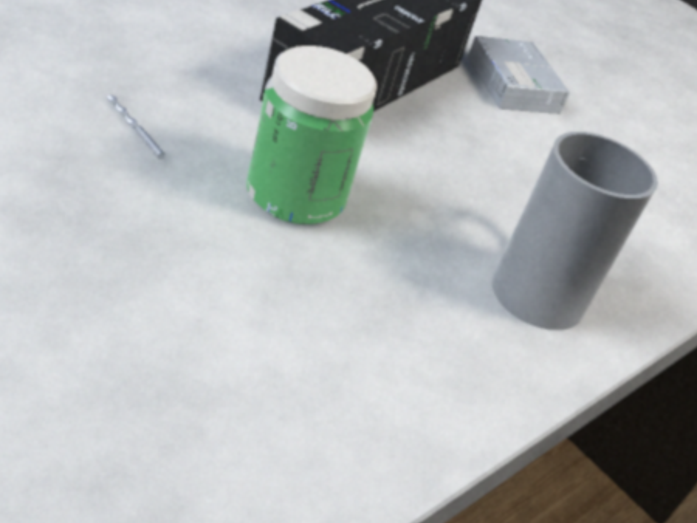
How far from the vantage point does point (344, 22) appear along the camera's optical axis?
679 mm

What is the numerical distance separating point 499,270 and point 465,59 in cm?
31.9

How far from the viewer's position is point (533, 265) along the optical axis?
1.833ft

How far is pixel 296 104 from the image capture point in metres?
0.543

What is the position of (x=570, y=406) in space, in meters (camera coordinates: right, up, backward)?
(0.133, -0.087, -0.535)

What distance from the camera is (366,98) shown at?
55.1 centimetres

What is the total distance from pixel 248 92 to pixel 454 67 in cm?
21.1

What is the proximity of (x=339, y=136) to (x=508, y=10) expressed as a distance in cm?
48.1

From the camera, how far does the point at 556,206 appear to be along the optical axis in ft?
1.744

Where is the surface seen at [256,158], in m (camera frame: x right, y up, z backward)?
(-0.060, 0.067, -0.586)

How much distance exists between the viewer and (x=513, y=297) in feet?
1.902

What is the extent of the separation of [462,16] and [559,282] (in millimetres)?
311

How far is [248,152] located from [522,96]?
269 mm

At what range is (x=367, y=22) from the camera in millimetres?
688

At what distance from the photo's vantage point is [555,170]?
52.8 cm

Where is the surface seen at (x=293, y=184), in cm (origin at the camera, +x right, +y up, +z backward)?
(-3.5, 4.9, -57.5)

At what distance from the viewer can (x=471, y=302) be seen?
58.5 cm
